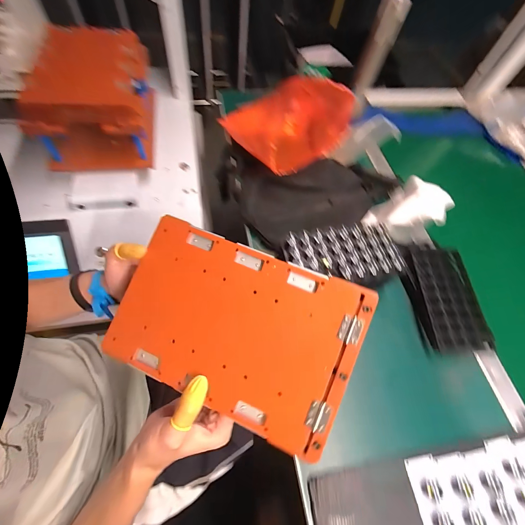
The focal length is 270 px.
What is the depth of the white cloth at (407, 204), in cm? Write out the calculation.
Opposite edges: (369, 209), (454, 206)
Actual span ≈ 16.2 cm
Span in pixels = √((454 - 369)² + (209 - 206)²) = 85 px
Depth = focal length × actual span / span in pixels = 270 × 16.2 / 85 = 51.5 cm
